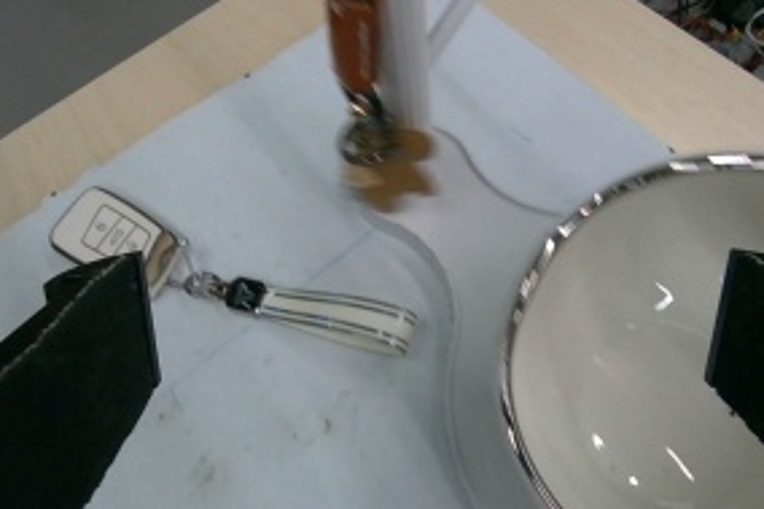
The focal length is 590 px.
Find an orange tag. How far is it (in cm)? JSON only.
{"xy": [353, 28], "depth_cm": 17.2}
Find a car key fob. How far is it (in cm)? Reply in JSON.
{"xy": [106, 230], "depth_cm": 28.8}
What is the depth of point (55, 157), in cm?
35.8
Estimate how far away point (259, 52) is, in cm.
37.2
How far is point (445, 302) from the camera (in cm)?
26.6
